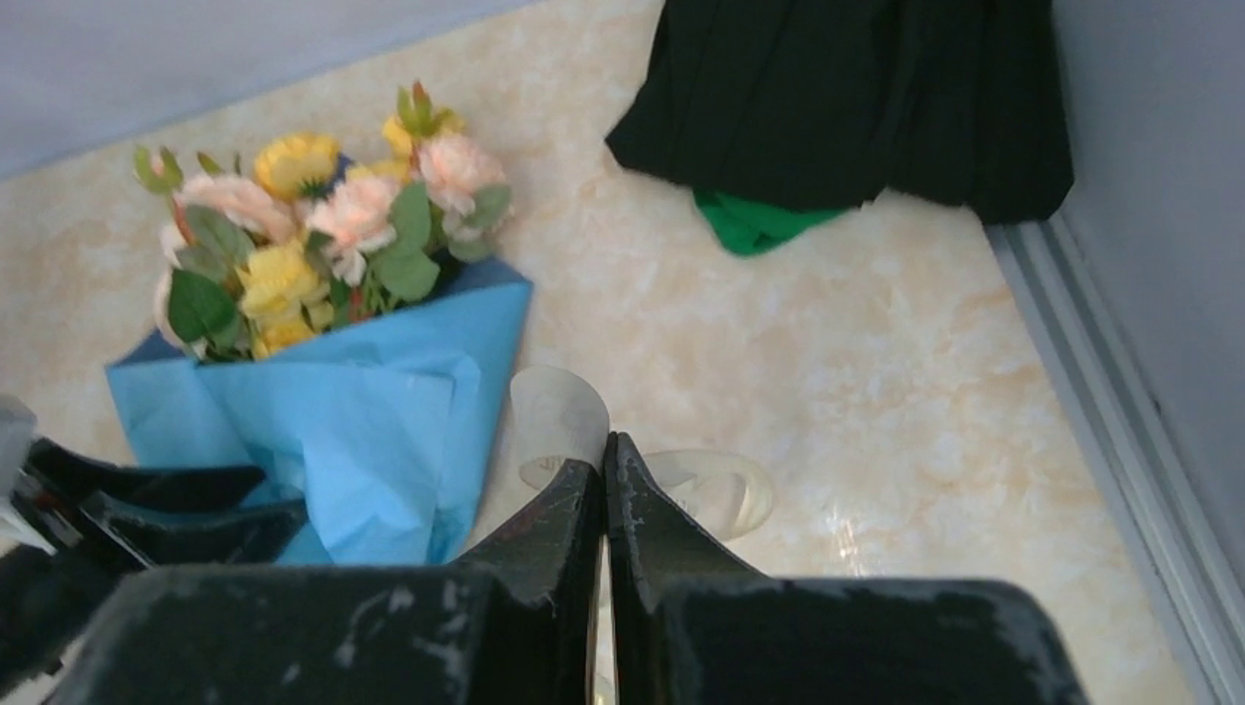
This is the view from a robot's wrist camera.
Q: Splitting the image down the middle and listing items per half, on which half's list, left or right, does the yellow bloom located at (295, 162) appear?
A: left
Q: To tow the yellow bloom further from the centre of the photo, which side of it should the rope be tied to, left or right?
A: left
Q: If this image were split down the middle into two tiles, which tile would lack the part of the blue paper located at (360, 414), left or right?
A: right
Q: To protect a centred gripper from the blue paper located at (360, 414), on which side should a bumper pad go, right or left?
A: left
